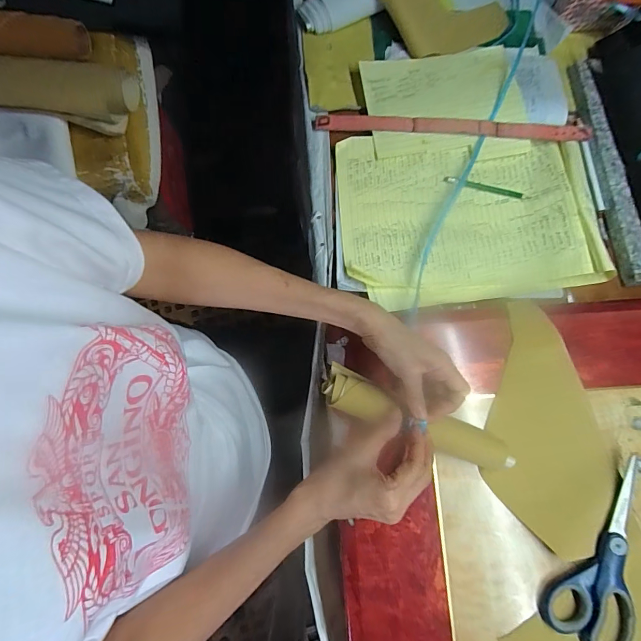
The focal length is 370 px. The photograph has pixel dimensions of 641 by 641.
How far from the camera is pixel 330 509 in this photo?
0.324 metres

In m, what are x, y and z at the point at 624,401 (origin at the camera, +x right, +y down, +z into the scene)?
(0.346, 0.092, 0.421)

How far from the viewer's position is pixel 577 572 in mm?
370

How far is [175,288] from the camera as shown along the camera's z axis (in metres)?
0.346

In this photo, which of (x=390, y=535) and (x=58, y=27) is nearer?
(x=390, y=535)

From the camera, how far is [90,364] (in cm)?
23.0

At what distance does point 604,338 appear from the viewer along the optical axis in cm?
43.9

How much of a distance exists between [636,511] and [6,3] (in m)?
1.013

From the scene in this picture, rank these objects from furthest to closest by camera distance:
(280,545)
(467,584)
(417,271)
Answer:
(417,271)
(467,584)
(280,545)

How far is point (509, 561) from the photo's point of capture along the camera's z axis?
1.251 feet

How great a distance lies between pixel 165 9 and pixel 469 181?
0.564 m

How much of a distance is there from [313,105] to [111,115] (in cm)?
29.5

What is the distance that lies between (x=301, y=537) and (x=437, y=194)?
1.460ft

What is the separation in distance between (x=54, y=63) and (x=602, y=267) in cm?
78.7

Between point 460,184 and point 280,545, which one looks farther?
point 460,184

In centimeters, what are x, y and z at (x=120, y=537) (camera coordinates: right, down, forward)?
(-12.4, 13.4, 22.9)

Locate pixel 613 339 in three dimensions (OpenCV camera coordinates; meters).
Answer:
(0.347, 0.023, 0.438)

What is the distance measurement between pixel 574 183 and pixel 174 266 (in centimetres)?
53.3

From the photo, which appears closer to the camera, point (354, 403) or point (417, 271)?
point (354, 403)

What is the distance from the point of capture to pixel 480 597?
37.2cm

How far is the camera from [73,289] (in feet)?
0.798

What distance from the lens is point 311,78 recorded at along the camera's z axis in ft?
1.734

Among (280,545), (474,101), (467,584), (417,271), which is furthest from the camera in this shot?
(474,101)
